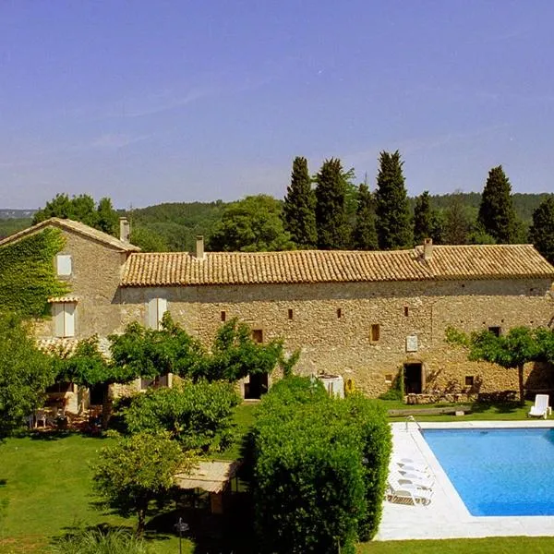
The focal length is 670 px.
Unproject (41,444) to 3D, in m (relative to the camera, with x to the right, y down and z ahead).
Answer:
(-8.56, 6.08, 24.14)

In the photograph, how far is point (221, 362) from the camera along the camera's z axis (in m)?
25.9

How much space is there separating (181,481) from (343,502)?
15.6ft

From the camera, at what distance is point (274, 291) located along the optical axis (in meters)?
29.9

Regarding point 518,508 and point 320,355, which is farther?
point 320,355

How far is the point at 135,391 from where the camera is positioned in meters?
27.4

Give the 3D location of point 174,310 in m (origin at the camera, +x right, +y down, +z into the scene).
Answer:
(-4.58, 1.50, 29.62)

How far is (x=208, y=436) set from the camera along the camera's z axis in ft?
60.1

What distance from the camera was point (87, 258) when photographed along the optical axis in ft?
96.1

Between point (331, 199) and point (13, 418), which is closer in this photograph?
point (13, 418)

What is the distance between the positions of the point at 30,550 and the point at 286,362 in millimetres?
16188

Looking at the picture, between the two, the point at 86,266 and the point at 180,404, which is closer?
the point at 180,404

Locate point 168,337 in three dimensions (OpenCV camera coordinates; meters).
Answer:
(-4.33, 2.41, 26.55)

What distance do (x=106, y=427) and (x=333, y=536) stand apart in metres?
14.4

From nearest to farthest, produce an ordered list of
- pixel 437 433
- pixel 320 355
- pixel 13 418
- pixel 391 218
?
pixel 13 418 → pixel 437 433 → pixel 320 355 → pixel 391 218

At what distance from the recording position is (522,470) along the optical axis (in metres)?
21.6

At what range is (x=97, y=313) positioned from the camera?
96.5ft

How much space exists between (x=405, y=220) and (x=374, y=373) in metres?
24.2

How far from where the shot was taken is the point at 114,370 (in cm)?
2512

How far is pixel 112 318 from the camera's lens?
29.5 meters

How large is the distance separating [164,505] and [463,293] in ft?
58.0

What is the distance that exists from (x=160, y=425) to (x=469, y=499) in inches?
354

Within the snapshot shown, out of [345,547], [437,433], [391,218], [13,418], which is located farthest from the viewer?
[391,218]
